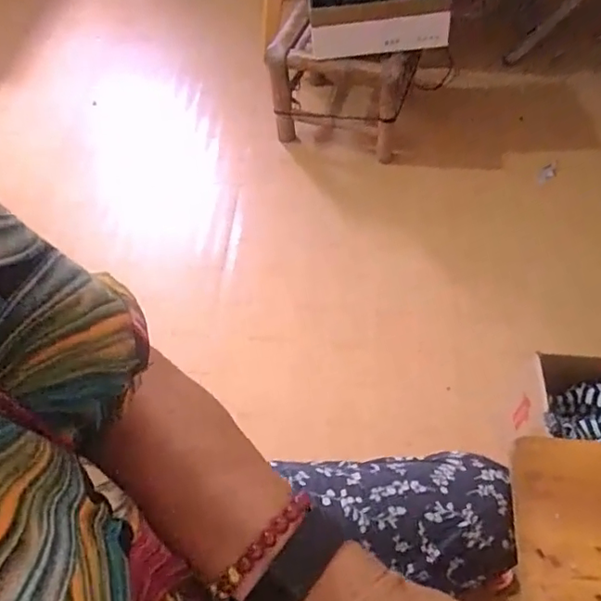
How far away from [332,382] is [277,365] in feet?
0.373

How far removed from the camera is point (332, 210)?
1412 millimetres

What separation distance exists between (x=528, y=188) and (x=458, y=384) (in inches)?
18.71

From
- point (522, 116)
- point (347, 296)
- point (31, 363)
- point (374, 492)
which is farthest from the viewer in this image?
point (522, 116)

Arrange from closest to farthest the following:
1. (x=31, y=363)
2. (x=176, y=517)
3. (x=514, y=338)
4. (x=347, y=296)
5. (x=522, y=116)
(x=31, y=363) → (x=176, y=517) → (x=514, y=338) → (x=347, y=296) → (x=522, y=116)

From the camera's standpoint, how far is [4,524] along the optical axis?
0.175 metres

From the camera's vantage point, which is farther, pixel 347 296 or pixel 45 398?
pixel 347 296

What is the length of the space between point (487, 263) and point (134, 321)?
0.951 meters

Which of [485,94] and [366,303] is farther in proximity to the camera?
[485,94]

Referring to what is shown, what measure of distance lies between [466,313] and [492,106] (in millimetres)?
578

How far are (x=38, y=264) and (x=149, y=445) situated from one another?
11.1 cm

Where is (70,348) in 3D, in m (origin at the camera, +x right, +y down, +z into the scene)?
(-0.092, 0.019, 0.223)

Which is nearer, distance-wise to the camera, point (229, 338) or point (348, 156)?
point (229, 338)

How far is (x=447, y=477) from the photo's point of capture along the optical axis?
494mm

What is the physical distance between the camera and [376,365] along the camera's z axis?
1.059m

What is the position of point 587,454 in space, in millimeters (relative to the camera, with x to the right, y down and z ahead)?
(253, 136, 491)

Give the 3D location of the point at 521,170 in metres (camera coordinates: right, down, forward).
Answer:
(0.491, -0.290, 1.234)

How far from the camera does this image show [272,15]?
4.548 ft

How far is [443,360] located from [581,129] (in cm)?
70.7

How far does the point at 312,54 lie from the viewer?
1.163 m

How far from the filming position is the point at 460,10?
138.8cm

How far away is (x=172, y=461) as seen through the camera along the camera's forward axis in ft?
0.919

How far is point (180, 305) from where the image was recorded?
114.6 cm
